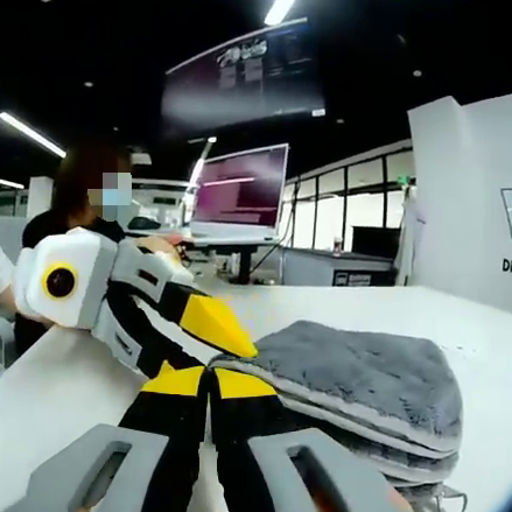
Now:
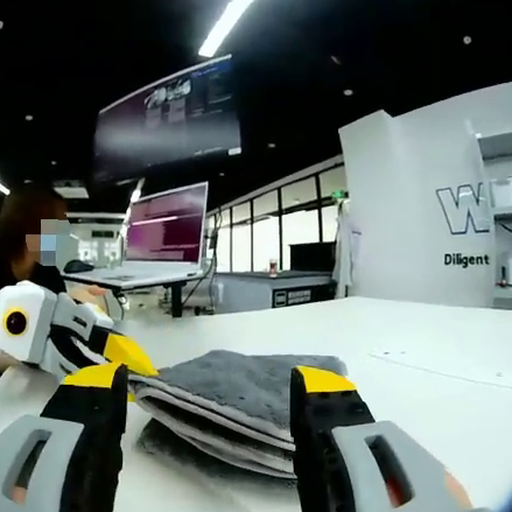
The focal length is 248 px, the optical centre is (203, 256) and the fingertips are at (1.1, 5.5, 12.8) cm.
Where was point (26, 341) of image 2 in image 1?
[73, 303]
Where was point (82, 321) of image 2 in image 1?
[151, 276]
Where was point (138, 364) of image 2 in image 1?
[230, 340]
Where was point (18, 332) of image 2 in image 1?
[62, 295]
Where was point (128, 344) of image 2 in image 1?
[218, 309]
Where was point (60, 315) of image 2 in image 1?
[121, 269]
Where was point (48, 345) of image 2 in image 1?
[103, 309]
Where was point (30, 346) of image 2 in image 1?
[80, 310]
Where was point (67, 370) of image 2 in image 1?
[125, 345]
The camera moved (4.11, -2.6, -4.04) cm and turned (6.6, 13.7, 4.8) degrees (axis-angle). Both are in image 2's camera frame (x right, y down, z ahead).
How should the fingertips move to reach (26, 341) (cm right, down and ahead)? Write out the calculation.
Same point in image 1: (73, 303)
Lens distortion: too large to triangulate
Depth ~ 18.1 cm
Right of the camera ~ -16.9 cm
Down from the camera ~ 8.0 cm
From the fingertips = (right, down, depth) - fingertips = (-16.9, 8.0, 18.1) - (1.1, 5.5, 12.8) = (-18.0, 2.5, 5.3) cm
Is that point where the fingertips would close? no
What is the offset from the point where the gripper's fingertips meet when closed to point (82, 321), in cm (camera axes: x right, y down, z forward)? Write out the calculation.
Same point in image 1: (151, 276)
Lens distortion: too large to triangulate
Depth ~ 20.8 cm
Right of the camera ~ -11.4 cm
Down from the camera ~ 6.1 cm
From the fingertips = (right, down, depth) - fingertips = (-11.4, 6.1, 20.8) - (1.1, 5.5, 12.8) = (-12.5, 0.6, 8.0) cm
Is that point where the fingertips would close? no
